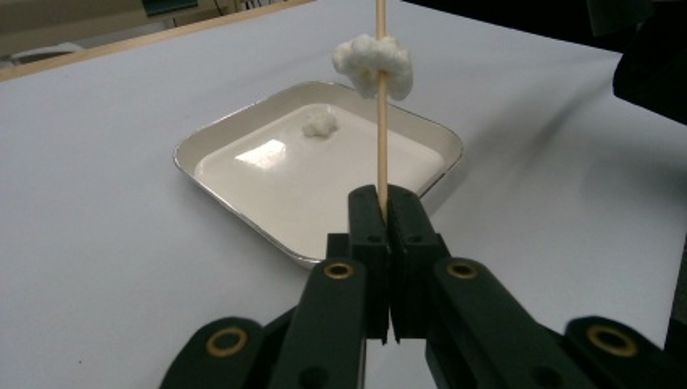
Q: How far away does the spot at pixel (326,371) sit from the point where this was shot? Answer in a sentence.
A: The spot at pixel (326,371) has a depth from the camera of 1.9 inches.
Q: What distance separates the spot at pixel (141,119) from the camera? Answer in a sentence.
A: The distance from the camera to the spot at pixel (141,119) is 11.2 inches.
Q: How much is the distance from the spot at pixel (564,46) to the white tray near (243,135)? Answer in a sentence.
A: The segment joining the spot at pixel (564,46) and the white tray near (243,135) has a length of 16.1 inches.
